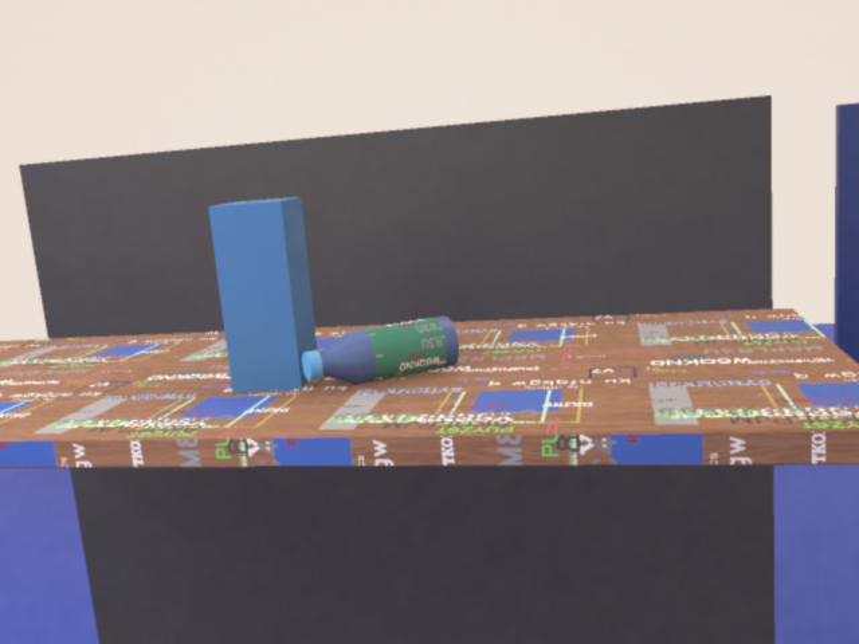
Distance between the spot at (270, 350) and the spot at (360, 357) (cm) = 10.1
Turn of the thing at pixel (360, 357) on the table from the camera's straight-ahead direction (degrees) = 66
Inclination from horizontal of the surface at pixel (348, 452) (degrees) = 90
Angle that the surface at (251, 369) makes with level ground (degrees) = 90
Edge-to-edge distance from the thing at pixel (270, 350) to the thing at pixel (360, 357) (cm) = 0.6
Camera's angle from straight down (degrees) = 79
